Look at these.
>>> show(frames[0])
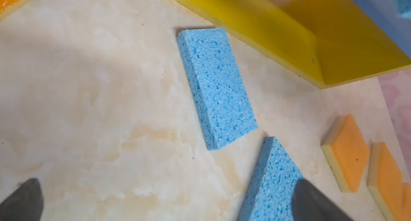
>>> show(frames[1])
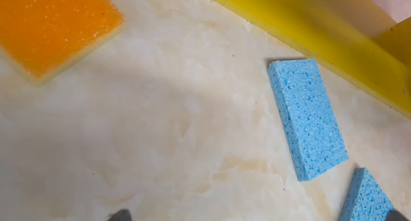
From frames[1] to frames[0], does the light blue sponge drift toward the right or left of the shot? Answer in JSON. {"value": "left"}
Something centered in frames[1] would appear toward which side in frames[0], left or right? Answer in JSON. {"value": "left"}
